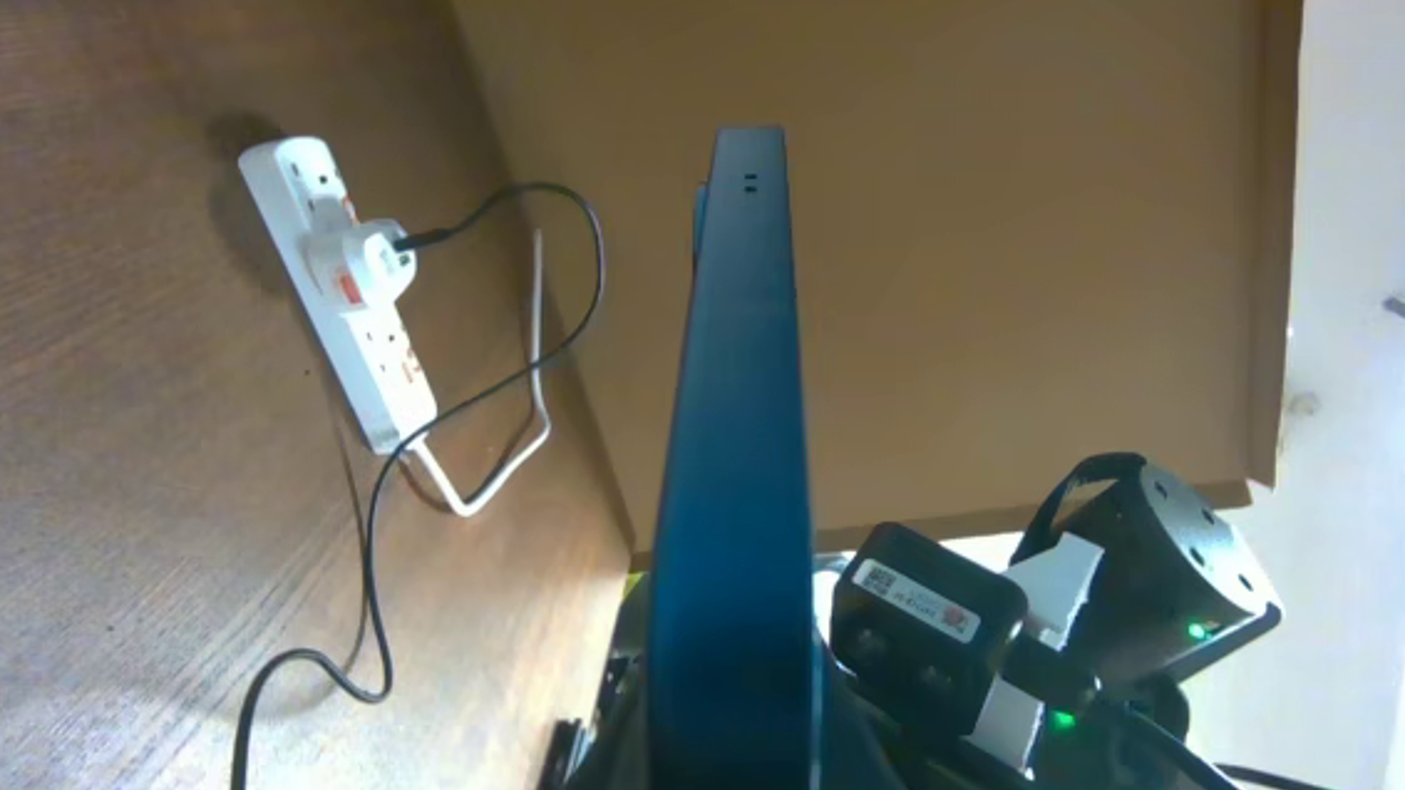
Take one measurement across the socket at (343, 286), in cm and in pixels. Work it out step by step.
Actual span ≈ 19.4 cm
Edge pixels: (277, 142), (410, 431)
Span in pixels = √((410 − 277)² + (431 − 142)²) = 318 px
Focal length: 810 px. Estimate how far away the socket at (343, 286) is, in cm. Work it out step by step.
Depth = focal length × actual span ÷ span in pixels = 810 × 19.4 ÷ 318 = 49.4 cm
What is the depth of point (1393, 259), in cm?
255.7
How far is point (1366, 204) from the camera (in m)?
2.488
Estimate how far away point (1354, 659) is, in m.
3.253
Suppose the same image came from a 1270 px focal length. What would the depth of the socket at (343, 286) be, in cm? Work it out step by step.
Depth = focal length × actual span ÷ span in pixels = 1270 × 19.4 ÷ 318 = 77.5 cm
